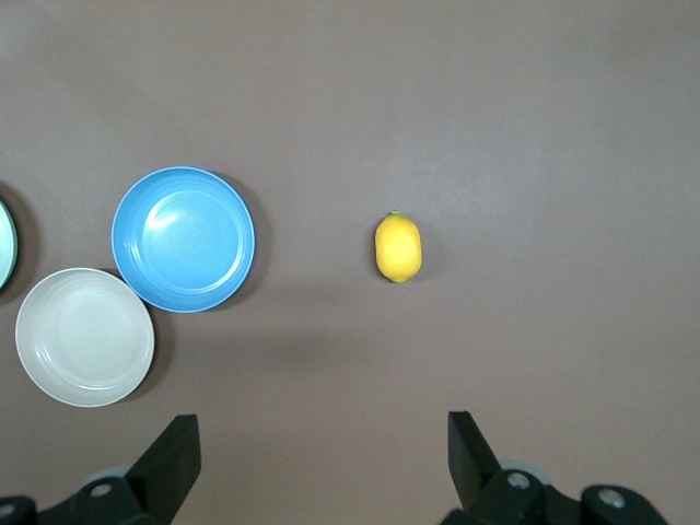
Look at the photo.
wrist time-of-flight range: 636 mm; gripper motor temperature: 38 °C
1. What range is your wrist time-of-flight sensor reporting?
636 mm
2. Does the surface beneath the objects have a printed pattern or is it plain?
The surface is plain, with no printed pattern on it.
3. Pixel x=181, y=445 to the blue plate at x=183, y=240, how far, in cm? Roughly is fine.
49cm
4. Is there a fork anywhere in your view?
No, there isn't.
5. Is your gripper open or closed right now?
It's open.
